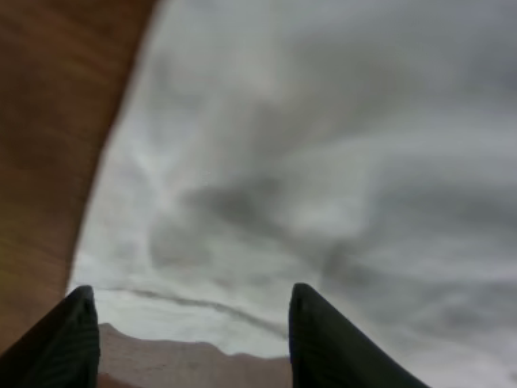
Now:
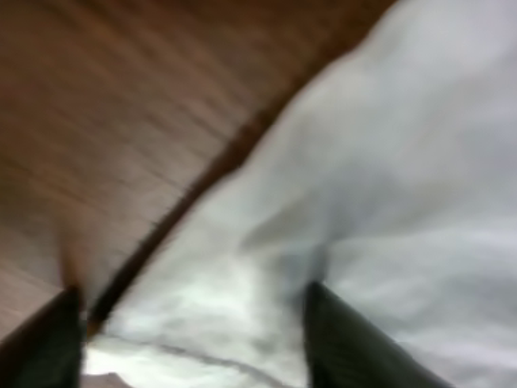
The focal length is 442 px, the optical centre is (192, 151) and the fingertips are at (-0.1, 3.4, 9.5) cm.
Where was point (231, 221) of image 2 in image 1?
[141, 163]
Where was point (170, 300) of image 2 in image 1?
[124, 247]
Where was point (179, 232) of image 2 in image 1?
[99, 179]
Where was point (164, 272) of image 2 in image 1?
[101, 218]
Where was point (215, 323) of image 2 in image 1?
[173, 264]
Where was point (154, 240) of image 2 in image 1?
[84, 191]
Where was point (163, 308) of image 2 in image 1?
[121, 255]
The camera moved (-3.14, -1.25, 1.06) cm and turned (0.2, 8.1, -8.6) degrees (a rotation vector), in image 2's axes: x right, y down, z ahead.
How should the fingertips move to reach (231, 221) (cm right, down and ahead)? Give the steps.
Match in image 1: (141, 163)
Lens distortion: small
Without the rotation = (141, 163) rotated by (-0.2, -8.1, 8.6) degrees = (75, 152)
Parallax in x = 75 - 231 = -156 px
Pixels from centre = 75 - 192 = -117 px
Depth = (focal length · move right - pixels from centre · move ahead) / parallax = (442 · (-3.14) - (-117) · 1.06) / (-156) = (-1387.88 - (-124.02)) / (-156) = -1263.86 / (-156) = 8.1 cm
Right of the camera = (x - centre x) · depth / focal length = (231 - 192) · 8.1 / 442 = 0.7 cm
Down from the camera = (y - centre y) · depth / focal length = (221 - 151) · 8.1 / 442 = 1.3 cm
From the fingertips = (right, down, depth) - fingertips = (0.7, 1.3, 8.1) - (-0.1, 3.4, 9.5) = (0.8, -2.1, -1.4) cm
Between the fingers? no
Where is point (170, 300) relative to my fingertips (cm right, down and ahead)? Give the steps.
Match in image 1: (124, 247)
Lens distortion: small
Without the rotation = (124, 247) rotated by (-0.2, -8.1, 8.6) degrees = (44, 236)
Parallax in x = 44 - 170 = -126 px
Pixels from centre = 44 - 192 = -148 px
Depth = (focal length · move right - pixels from centre · move ahead) / parallax = (442 · (-3.14) - (-148) · 1.06) / (-126) = (-1387.88 - (-156.88)) / (-126) = -1231 / (-126) = 9.8 cm
Right of the camera = (x - centre x) · depth / focal length = (170 - 192) · 9.8 / 442 = -0.5 cm
Down from the camera = (y - centre y) · depth / focal length = (300 - 151) · 9.8 / 442 = 3.3 cm
From the fingertips = (right, down, depth) - fingertips = (-0.5, 3.3, 9.8) - (-0.1, 3.4, 9.5) = (-0.4, -0.1, 0.3) cm
Between the fingers? yes
